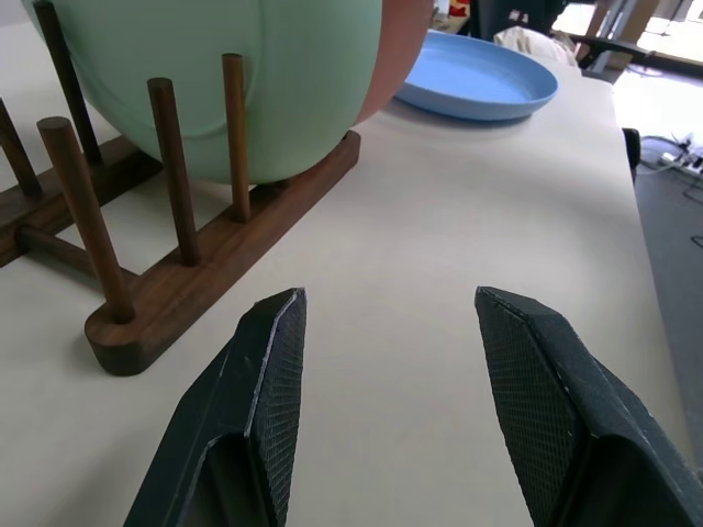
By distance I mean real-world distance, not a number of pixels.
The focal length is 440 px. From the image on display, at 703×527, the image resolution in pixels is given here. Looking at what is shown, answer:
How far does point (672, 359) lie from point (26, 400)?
28.6cm

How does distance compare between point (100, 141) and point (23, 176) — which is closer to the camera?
point (23, 176)

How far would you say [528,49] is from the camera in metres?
1.023

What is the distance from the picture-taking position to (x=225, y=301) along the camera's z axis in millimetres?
202

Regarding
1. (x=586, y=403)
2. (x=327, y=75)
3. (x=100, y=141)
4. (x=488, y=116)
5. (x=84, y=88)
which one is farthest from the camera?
(x=488, y=116)

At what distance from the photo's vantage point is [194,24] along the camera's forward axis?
6.62 inches

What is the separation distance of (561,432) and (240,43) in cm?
16.7

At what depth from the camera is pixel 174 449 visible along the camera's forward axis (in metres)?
0.060

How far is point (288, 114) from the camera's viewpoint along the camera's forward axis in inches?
7.06

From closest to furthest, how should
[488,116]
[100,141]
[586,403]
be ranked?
1. [586,403]
2. [100,141]
3. [488,116]

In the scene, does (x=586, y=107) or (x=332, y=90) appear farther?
(x=586, y=107)

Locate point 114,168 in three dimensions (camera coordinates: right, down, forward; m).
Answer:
(-0.134, -0.056, 0.242)

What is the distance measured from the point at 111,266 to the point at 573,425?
0.144 meters

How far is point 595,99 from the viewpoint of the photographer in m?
0.483

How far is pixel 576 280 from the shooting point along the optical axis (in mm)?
247

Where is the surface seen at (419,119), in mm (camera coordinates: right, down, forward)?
(59, -131, 382)

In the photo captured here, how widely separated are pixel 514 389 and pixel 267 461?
47mm

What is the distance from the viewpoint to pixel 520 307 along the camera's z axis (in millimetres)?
83

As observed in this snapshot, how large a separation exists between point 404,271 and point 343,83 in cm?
10.2

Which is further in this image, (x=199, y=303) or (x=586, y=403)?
(x=199, y=303)

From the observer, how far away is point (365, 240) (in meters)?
0.247

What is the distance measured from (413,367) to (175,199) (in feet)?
0.390

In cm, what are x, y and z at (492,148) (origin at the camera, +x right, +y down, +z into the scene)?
(11.7, -9.9, 36.0)
